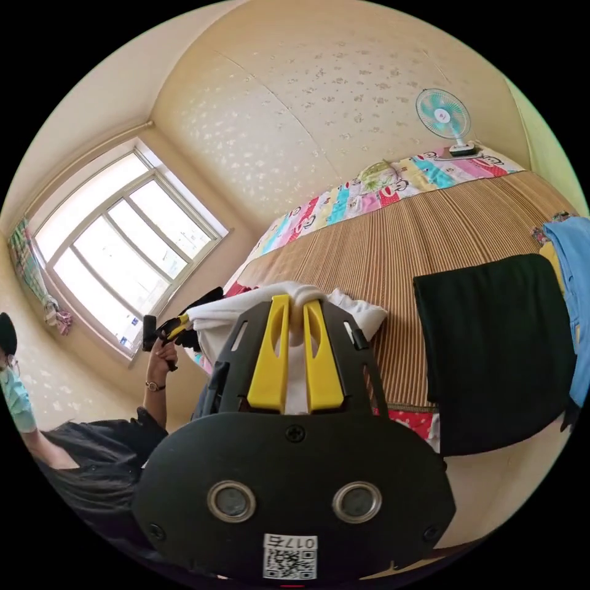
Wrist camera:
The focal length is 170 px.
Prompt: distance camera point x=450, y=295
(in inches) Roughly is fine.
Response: 11 in

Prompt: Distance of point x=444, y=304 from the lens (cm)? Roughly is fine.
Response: 29 cm

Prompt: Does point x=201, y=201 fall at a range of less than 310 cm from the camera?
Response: yep

